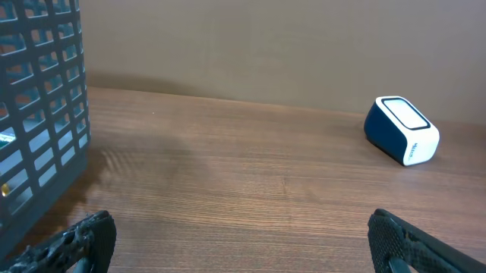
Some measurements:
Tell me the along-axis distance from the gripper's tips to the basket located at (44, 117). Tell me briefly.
About 15.1 cm along the axis.

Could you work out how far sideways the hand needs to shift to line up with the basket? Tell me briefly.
Best guess: 19.6 cm left.

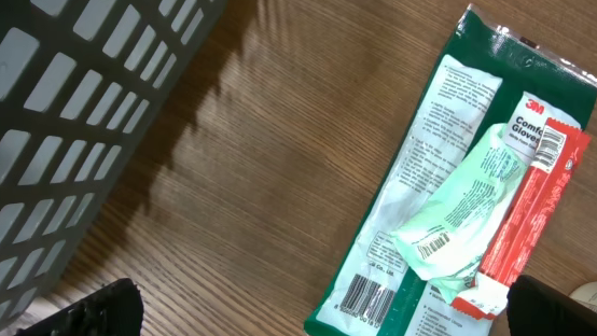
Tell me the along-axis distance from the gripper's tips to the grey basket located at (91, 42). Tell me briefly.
About 10.8 cm along the axis.

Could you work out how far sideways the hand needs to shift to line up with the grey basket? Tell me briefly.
Best guess: 11.4 cm left.

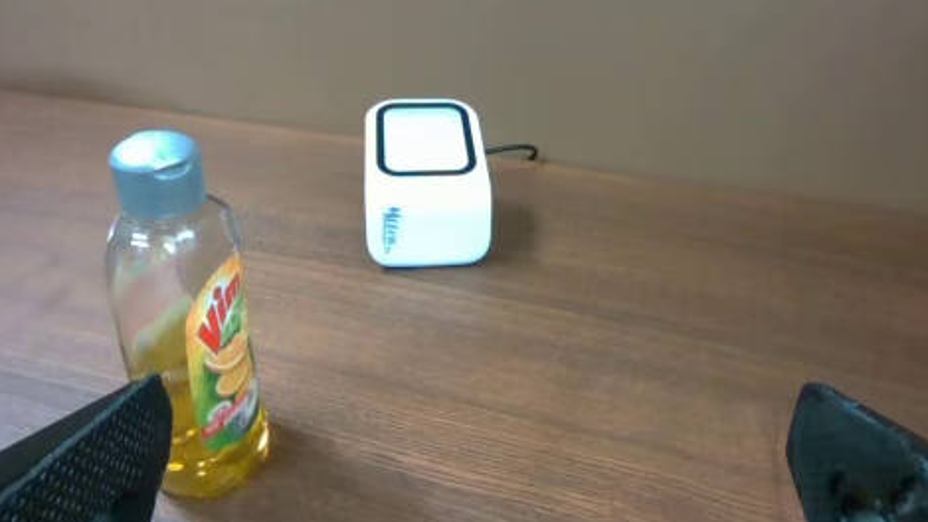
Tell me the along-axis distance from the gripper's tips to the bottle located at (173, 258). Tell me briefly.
About 13.6 cm along the axis.

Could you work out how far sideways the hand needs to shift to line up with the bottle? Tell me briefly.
Best guess: 11.8 cm left.

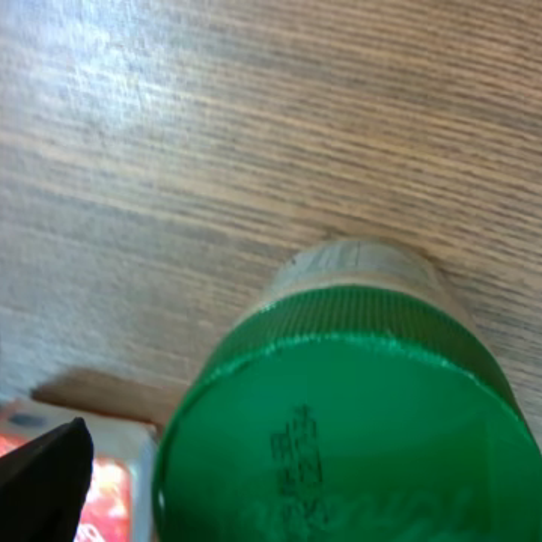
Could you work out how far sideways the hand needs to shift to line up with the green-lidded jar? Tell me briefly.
Best guess: 0.4 cm right.

